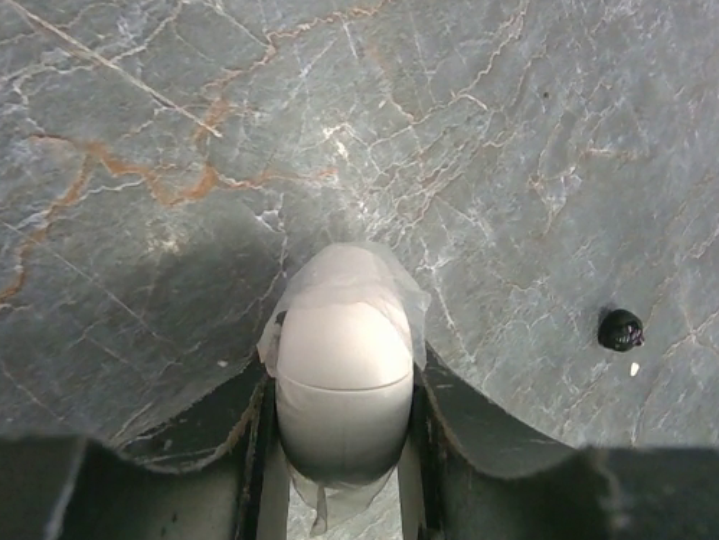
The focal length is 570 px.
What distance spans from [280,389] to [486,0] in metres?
0.154

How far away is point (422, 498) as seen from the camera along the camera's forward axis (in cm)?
8.5

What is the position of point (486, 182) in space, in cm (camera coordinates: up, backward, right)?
(3.0, -19.4, 4.3)

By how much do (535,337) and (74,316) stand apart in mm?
160

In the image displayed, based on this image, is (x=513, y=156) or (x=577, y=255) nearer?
(x=513, y=156)

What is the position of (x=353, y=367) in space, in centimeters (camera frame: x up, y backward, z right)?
(-1.6, -9.4, -0.1)

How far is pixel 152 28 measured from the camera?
0.419 feet

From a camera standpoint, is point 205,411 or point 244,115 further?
point 244,115

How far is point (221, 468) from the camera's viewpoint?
6.2 centimetres

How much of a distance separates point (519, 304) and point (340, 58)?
109mm

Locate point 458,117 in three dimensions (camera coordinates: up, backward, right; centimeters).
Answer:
(5.0, -18.5, 3.3)

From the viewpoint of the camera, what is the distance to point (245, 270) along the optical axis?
145mm

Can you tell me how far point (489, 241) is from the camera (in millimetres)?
197

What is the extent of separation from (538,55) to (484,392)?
0.407ft

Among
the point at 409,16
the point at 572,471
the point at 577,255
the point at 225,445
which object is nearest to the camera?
the point at 572,471

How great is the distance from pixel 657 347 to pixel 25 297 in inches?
10.39

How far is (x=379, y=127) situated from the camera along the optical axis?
6.56 inches

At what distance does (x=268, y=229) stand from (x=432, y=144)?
6.4 centimetres

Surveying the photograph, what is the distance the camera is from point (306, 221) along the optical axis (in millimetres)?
154

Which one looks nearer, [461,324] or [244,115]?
[244,115]

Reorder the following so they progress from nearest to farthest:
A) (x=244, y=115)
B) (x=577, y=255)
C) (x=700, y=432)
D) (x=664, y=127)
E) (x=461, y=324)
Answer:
1. (x=244, y=115)
2. (x=461, y=324)
3. (x=577, y=255)
4. (x=664, y=127)
5. (x=700, y=432)

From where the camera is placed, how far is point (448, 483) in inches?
2.55

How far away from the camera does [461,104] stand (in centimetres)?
18.5
